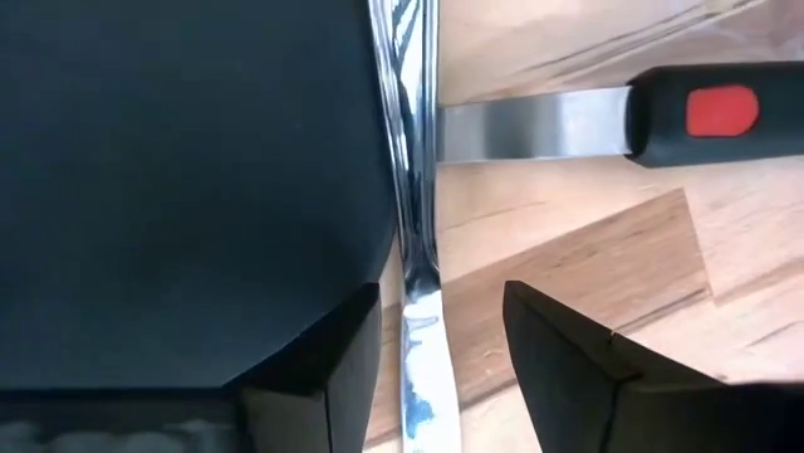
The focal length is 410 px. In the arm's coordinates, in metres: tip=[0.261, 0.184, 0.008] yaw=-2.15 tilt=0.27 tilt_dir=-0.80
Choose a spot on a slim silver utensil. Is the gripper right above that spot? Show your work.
Slim silver utensil: at (417, 253)
Going straight down, the gripper lands at: (443, 284)
Offset right in the picture ~ -0.008 m
Offset up in the picture ~ 0.010 m
Picture right, in the arm's axes = (cos(yaw), sin(yaw)) = (cos(-2.15), sin(-2.15)) = (-0.547, -0.837)
Picture up, in the arm's axes = (-sin(yaw), cos(yaw)) = (0.837, -0.547)
Move = offset right * picture right + offset up * picture up = -0.008 * (-0.547, -0.837) + 0.010 * (0.837, -0.547) = (0.013, 0.001) m
Goal = tip + move = (0.261, 0.184) + (0.013, 0.001) = (0.274, 0.185) m
Length of the move = sqrt(0.013**2 + 0.001**2) = 0.013 m
Lined up (within 0.02 m)? 0.013 < 0.02, so yes
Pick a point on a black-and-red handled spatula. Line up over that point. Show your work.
Black-and-red handled spatula: at (653, 120)
Going straight down, the gripper lands at: (443, 284)
Offset right in the picture ~ 0.053 m
Offset up in the picture ~ 0.047 m
Picture right, in the arm's axes = (cos(yaw), sin(yaw)) = (cos(-2.15), sin(-2.15)) = (-0.547, -0.837)
Picture up, in the arm's axes = (-sin(yaw), cos(yaw)) = (0.837, -0.547)
Move = offset right * picture right + offset up * picture up = 0.053 * (-0.547, -0.837) + 0.047 * (0.837, -0.547) = (0.010, -0.070) m
Goal = tip + move = (0.261, 0.184) + (0.010, -0.070) = (0.271, 0.114) m
Length of the move = sqrt(0.010**2 + (-0.070)**2) = 0.071 m
Lined up before moving (within 0.02 m)? 0.071 >= 0.02, so no
